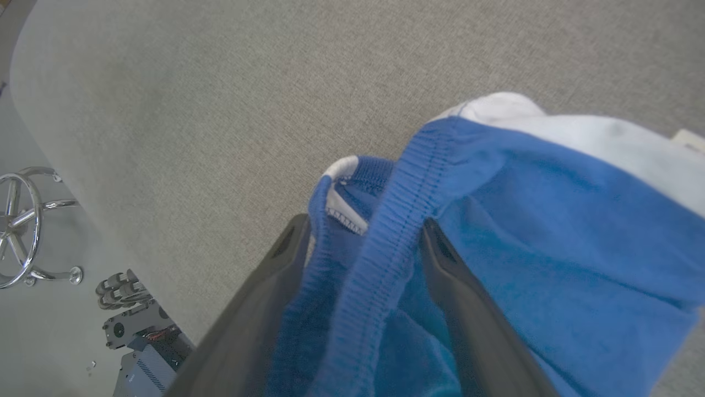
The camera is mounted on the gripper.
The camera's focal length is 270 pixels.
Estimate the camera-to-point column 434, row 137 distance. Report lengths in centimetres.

11.3

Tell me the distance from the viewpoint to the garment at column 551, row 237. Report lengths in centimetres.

12.8

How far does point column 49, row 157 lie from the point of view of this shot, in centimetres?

24.6

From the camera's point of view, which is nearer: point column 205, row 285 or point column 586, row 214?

point column 586, row 214

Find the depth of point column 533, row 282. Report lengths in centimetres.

13.0

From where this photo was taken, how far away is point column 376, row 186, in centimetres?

15.0

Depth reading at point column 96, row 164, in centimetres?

22.6

